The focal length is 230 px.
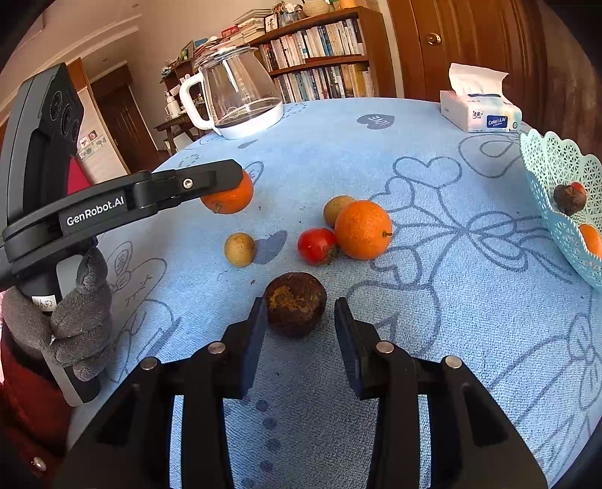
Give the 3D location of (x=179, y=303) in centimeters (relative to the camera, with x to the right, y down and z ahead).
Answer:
(-9.9, 4.7, 17.0)

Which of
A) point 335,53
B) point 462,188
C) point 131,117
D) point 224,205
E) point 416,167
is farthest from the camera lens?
point 131,117

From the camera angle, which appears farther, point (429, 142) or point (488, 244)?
point (429, 142)

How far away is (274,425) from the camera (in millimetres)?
96

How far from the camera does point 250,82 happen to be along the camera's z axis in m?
0.353

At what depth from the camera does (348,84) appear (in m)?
0.966

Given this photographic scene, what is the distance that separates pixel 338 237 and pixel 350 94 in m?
1.200

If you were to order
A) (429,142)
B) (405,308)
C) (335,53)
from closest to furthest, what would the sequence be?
(405,308) → (429,142) → (335,53)

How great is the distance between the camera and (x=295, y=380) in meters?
0.112

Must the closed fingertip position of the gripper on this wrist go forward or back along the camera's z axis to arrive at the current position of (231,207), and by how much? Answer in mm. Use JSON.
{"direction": "forward", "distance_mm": 19}

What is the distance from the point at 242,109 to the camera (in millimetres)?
370

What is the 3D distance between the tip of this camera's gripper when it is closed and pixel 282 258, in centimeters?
5.6

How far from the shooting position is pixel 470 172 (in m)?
0.182

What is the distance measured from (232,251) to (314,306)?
81 mm

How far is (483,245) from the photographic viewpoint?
0.131 meters

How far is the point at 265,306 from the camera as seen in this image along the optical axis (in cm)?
11.8

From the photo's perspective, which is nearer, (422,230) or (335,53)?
(422,230)

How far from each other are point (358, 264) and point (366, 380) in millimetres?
96

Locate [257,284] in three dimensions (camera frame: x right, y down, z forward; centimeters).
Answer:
(-3.0, 2.7, 16.5)

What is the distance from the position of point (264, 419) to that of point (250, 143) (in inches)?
14.63

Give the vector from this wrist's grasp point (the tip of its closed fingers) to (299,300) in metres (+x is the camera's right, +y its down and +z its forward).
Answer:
(-0.001, -0.008, -0.009)

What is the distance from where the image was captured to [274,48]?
3.349 feet

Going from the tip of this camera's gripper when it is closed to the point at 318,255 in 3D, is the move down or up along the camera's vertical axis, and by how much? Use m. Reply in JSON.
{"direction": "up", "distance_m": 0.030}

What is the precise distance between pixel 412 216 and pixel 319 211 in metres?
0.080

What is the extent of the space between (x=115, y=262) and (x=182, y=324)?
18.3 centimetres

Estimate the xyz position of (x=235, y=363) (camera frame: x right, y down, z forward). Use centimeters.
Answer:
(-2.2, 4.1, 7.2)

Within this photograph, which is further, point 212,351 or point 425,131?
point 425,131
